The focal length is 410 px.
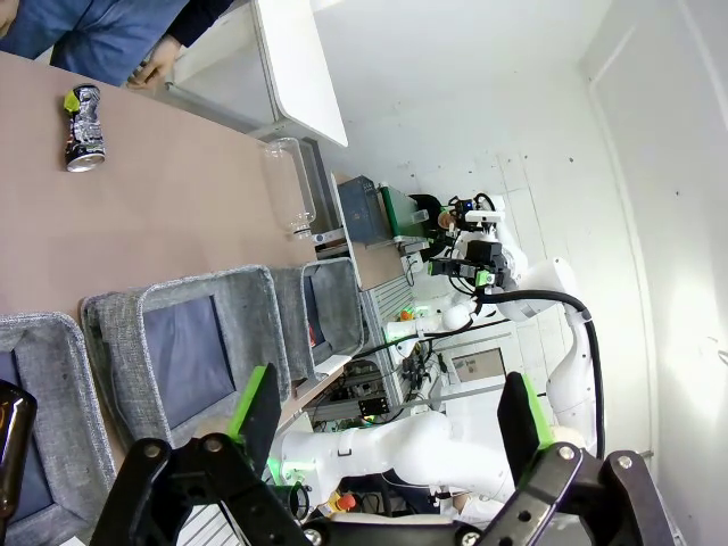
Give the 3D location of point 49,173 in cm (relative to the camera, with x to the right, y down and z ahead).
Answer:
(-37.3, -12.5, 37.7)

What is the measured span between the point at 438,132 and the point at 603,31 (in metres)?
1.699

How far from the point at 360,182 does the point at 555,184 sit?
2006 mm

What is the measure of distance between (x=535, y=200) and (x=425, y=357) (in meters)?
1.653

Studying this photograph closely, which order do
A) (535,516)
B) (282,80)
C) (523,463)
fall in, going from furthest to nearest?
(282,80) → (523,463) → (535,516)

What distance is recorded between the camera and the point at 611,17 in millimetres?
2262

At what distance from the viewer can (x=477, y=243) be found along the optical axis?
770mm

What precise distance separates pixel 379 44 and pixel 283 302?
8.017 ft

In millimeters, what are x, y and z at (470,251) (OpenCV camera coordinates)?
(203, -52, 771)

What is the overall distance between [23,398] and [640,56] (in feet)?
11.012

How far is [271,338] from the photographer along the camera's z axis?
63.7cm

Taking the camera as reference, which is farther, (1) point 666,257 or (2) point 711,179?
(1) point 666,257

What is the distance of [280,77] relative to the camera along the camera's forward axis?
1.093m

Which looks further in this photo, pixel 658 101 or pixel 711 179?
pixel 658 101

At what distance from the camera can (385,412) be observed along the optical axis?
6.705 feet

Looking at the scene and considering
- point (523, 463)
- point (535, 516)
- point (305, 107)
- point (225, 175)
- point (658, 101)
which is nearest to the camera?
point (535, 516)

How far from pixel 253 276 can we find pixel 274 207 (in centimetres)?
33.5

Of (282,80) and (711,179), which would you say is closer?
(282,80)

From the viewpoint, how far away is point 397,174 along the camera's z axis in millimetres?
3532

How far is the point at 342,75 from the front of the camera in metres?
2.822

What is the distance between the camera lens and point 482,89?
3211mm

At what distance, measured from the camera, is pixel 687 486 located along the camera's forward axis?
87.76 inches

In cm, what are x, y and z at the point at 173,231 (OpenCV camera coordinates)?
(-29.3, -7.3, 58.6)
